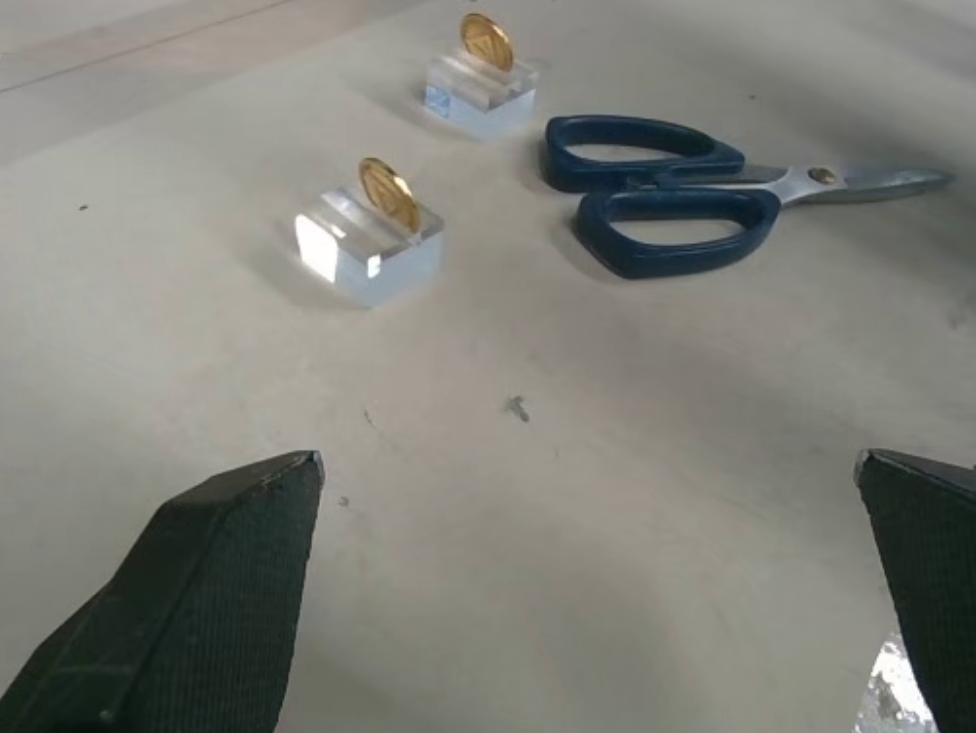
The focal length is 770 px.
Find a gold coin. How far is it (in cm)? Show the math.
Pixel: (388, 192)
Edges: (360, 163), (419, 223)
Span in the image = √((419 − 360)² + (223 − 163)²) = 84 px
Physical span ≈ 2.4 cm
Depth = focal length × physical span ÷ span in the image = 770 × 2.4 ÷ 84 = 22.0 cm
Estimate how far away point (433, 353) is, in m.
0.210
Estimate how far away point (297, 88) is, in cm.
28.3
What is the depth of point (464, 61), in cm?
28.3
